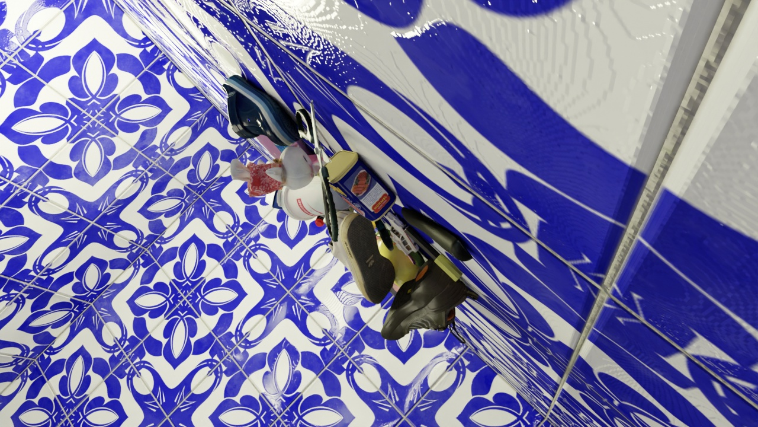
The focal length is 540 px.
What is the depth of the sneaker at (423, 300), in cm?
104.6
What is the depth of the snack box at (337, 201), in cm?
127.1
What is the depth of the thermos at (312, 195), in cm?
110.2
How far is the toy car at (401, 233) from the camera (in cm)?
99.0
